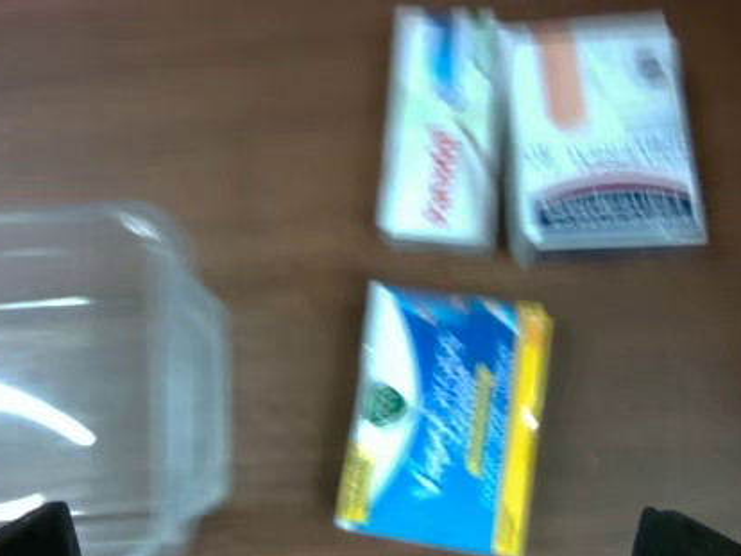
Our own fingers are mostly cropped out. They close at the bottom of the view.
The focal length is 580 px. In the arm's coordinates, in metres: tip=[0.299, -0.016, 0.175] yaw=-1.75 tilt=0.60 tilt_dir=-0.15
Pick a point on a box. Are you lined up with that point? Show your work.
Box: pixel (437, 481)
Where the gripper would land, going straight down: (378, 461)
Error right in the image ≈ 0.026 m
Error up in the image ≈ -0.009 m
Image right, in the arm's axes = (cos(yaw), sin(yaw)) = (cos(-1.75), sin(-1.75)) = (-0.178, -0.984)
Image up, in the arm's axes = (-sin(yaw), cos(yaw)) = (0.984, -0.178)
Move = error right · image right + error up · image up = 0.026 · (-0.178, -0.984) + (-0.009) · (0.984, -0.178) = (-0.013, -0.024) m
Goal = tip + move = (0.299, -0.016) + (-0.013, -0.024) = (0.286, -0.040) m
Length of the move = √((-0.013)² + (-0.024)²) = 0.027 m
Lined up (within 0.02 m)? 0.027 ≥ 0.02, so no
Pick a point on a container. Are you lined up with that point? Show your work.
Container: pixel (15, 347)
Where the gripper would land, going straight down: (378, 461)
Error right in the image ≈ -0.190 m
Error up in the image ≈ 0.053 m
Image right, in the arm's axes = (cos(yaw), sin(yaw)) = (cos(-1.75), sin(-1.75)) = (-0.178, -0.984)
Image up, in the arm's axes = (-sin(yaw), cos(yaw)) = (0.984, -0.178)
Move = error right · image right + error up · image up = -0.190 · (-0.178, -0.984) + 0.053 · (0.984, -0.178) = (0.086, 0.178) m
Goal = tip + move = (0.299, -0.016) + (0.086, 0.178) = (0.385, 0.162) m
Length of the move = √(0.086² + 0.178²) = 0.198 m
Lined up (within 0.02 m)? 0.198 ≥ 0.02, so no
